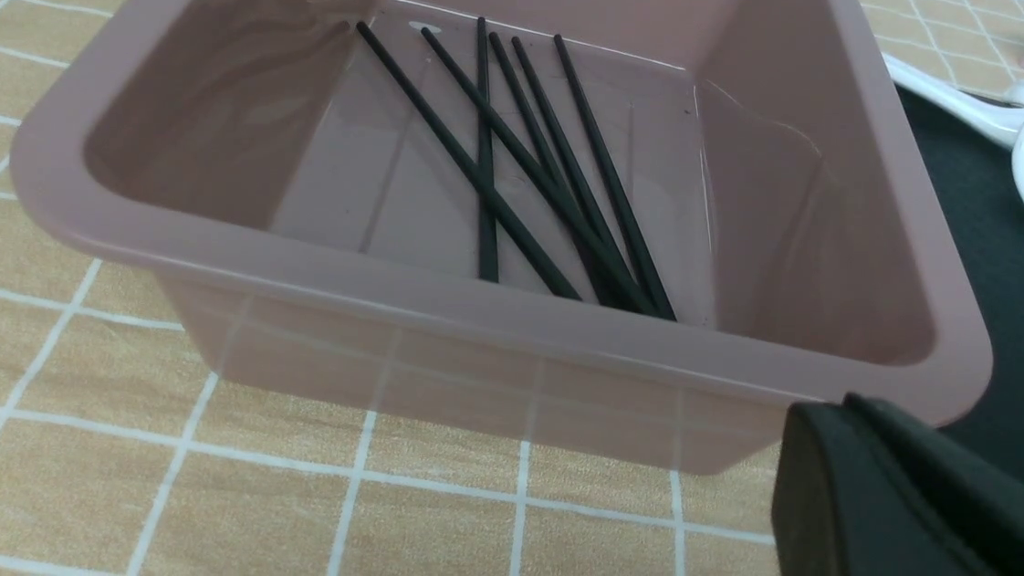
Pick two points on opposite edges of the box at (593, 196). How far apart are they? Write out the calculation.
Physical size ≈ 23.0 cm
Endpoints: (18, 196), (935, 196)
Apparent size = 935 - 18 = 917 px
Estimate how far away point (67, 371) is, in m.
0.235
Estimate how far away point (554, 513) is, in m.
0.238
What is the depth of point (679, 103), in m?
0.406
